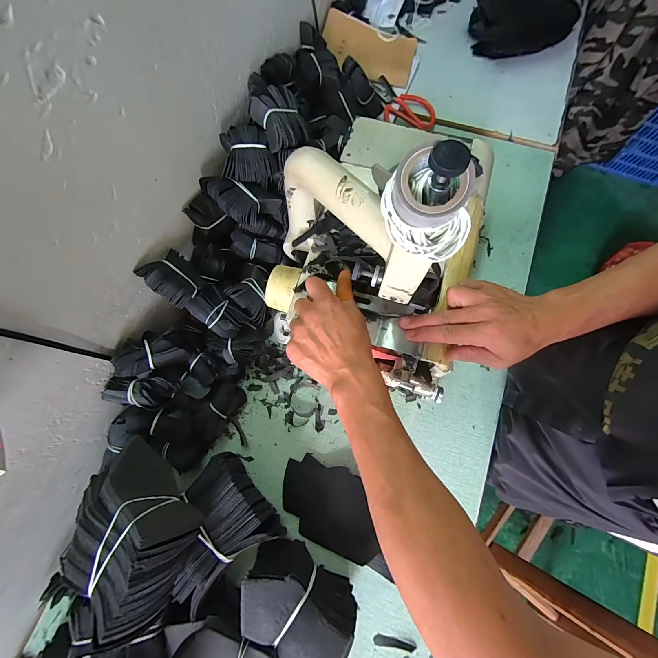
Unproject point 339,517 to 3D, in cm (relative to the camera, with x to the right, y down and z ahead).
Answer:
(1.5, 26.5, 42.4)

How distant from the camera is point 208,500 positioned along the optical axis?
0.381 metres

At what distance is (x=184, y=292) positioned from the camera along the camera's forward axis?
40.3 cm

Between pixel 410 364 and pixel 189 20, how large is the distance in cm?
46.8

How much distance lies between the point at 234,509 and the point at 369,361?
0.264 m

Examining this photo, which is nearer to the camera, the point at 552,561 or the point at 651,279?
the point at 651,279

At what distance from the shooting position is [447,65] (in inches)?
25.34

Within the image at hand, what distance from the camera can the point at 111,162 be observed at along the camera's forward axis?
31.2cm

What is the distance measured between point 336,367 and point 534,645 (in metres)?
0.221

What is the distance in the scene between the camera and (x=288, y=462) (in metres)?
0.462

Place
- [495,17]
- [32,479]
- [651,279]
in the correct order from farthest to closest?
[495,17] > [32,479] > [651,279]

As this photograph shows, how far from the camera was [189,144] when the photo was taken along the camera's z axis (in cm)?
40.7

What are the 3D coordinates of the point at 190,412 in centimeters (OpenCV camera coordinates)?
(-20.3, 12.3, 44.3)

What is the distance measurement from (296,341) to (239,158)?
0.953 feet

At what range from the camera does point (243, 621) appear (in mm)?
335

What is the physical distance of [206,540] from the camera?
1.209ft

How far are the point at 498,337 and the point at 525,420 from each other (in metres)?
0.145

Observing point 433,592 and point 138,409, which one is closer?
point 433,592

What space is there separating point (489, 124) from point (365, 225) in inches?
20.92

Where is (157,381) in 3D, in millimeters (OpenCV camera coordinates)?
(-230, 70, 405)

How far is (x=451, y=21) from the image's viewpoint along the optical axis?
685 mm

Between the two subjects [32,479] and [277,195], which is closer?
[32,479]

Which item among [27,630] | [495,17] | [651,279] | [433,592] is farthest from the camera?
[495,17]
